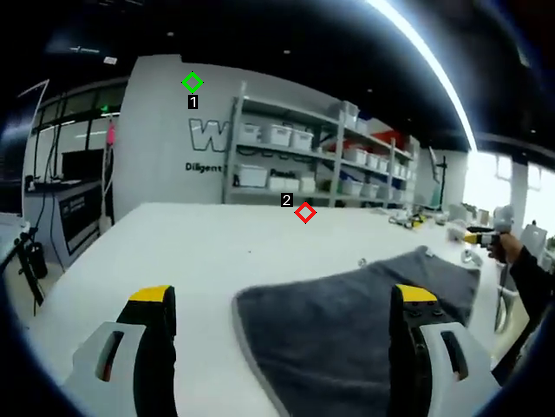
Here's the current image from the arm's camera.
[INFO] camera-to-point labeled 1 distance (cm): 200.0
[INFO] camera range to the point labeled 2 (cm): 106.7
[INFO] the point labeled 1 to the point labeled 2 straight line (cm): 250.8
